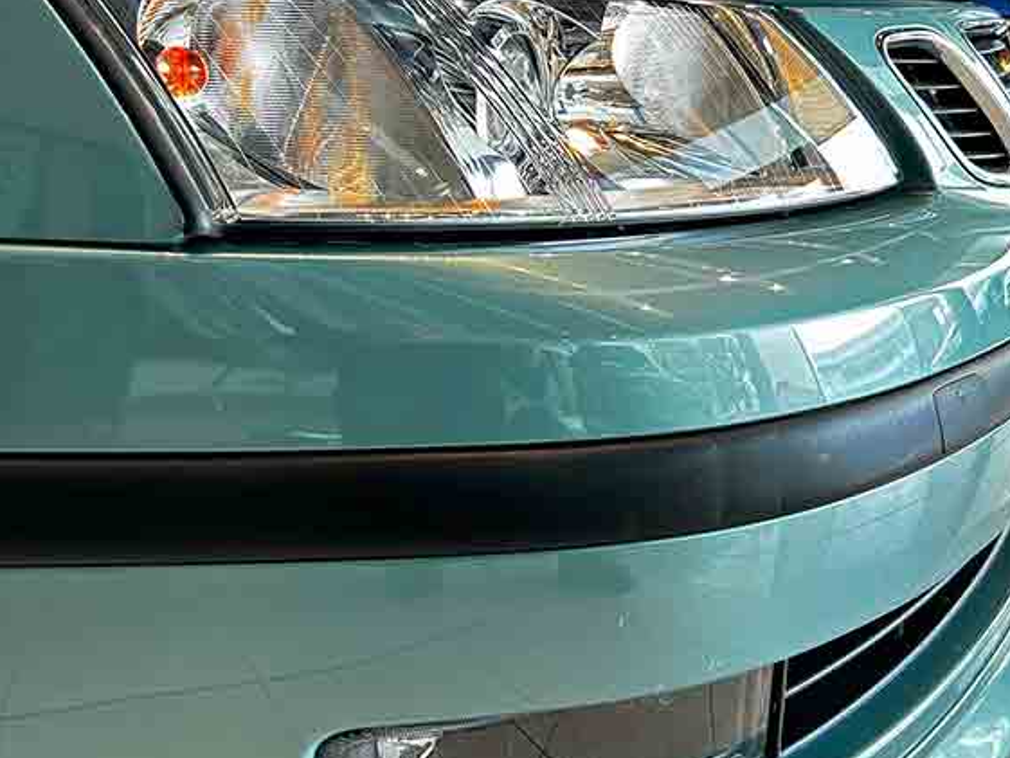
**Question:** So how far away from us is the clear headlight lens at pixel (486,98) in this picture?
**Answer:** about 116 centimeters

